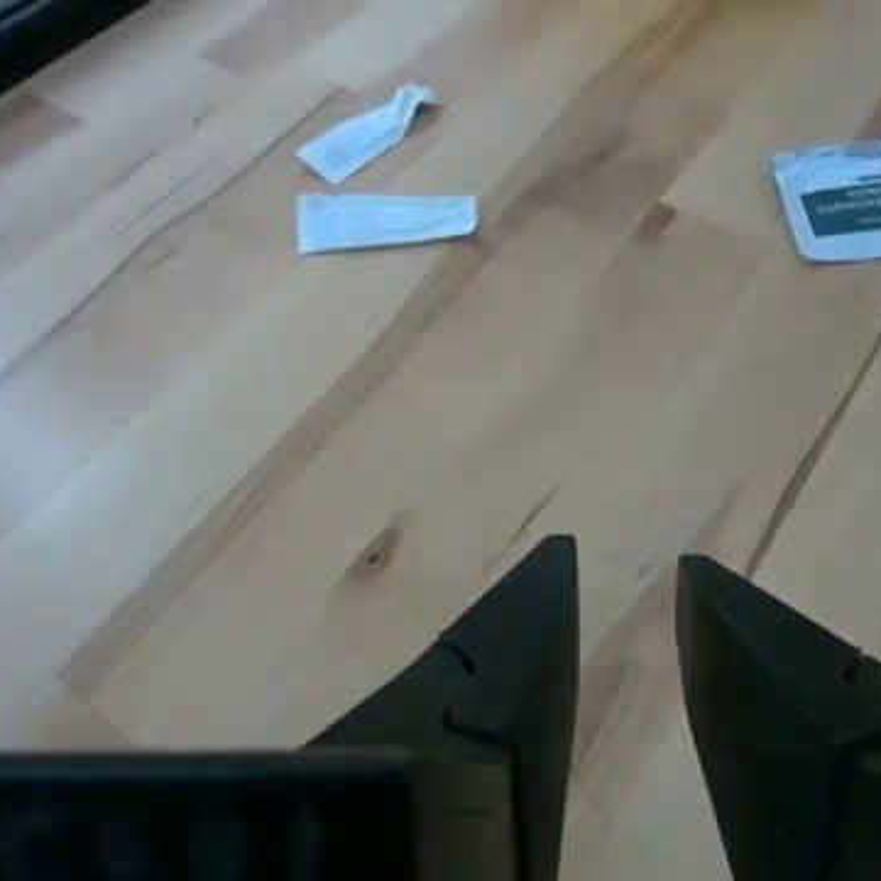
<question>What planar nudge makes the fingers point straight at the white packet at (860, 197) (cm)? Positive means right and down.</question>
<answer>[+9.3, -4.4]</answer>
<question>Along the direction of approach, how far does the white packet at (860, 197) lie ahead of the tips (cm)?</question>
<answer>17.8</answer>
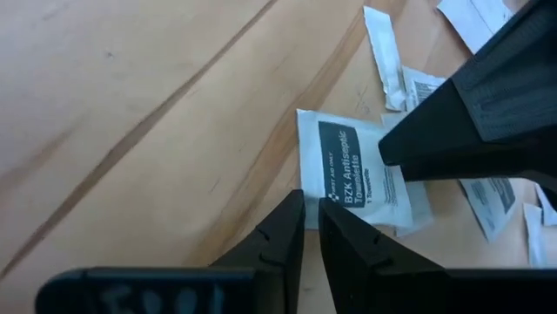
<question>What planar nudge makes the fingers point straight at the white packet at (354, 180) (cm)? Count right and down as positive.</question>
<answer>[+1.9, -0.9]</answer>
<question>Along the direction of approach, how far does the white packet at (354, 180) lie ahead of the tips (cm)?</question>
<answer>0.7</answer>
